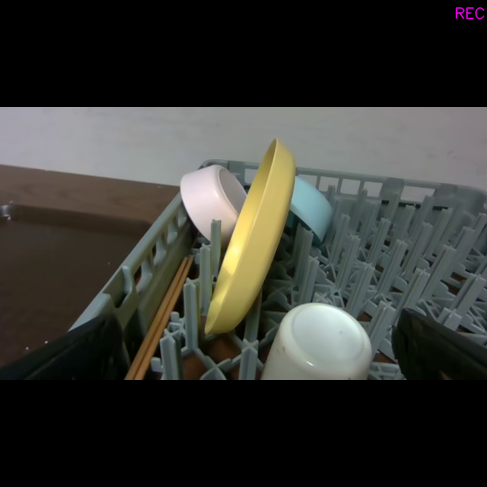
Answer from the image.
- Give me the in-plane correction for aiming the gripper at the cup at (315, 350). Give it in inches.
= 1.4 right; 2.3 down
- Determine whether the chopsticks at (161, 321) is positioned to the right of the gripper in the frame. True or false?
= False.
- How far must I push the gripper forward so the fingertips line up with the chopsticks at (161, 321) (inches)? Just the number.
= 5.6
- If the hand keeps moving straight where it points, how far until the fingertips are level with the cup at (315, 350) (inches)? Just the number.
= 1.9
